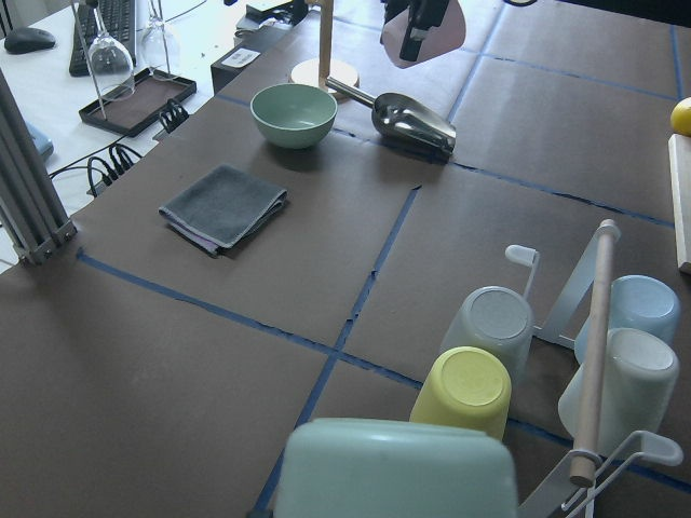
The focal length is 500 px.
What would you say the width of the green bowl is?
The breadth of the green bowl is about 0.133 m.
